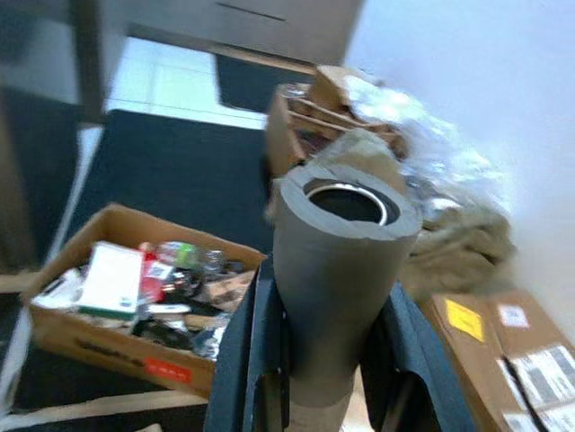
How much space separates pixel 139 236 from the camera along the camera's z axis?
947 mm

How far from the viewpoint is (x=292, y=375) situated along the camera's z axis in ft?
0.285

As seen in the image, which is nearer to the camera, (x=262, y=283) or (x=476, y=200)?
(x=262, y=283)

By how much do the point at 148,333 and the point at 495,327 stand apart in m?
0.763

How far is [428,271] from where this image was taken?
0.840m

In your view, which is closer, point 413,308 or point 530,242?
point 413,308

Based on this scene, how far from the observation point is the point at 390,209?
72mm

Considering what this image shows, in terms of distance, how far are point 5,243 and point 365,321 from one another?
1.030 metres

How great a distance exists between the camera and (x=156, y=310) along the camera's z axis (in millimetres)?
799

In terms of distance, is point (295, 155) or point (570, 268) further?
point (295, 155)

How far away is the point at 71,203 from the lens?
112.8 cm

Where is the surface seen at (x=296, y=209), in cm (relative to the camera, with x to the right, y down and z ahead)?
(0.2, 0.0, 6.6)

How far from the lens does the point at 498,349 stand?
768mm

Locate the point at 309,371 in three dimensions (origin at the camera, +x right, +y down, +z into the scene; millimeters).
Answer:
(5, 37, 85)

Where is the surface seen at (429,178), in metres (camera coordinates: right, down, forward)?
(0.386, -0.089, 0.988)

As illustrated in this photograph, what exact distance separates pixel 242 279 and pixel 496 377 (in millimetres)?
595

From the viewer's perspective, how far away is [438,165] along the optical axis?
101.4 centimetres

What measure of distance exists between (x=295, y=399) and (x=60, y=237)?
1.140 metres

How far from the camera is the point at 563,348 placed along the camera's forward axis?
2.612ft

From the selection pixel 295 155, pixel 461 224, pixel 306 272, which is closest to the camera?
pixel 306 272

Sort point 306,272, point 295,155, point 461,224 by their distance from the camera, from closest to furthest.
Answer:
1. point 306,272
2. point 461,224
3. point 295,155

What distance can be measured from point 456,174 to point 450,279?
0.285 metres

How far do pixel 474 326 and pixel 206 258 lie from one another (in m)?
0.641
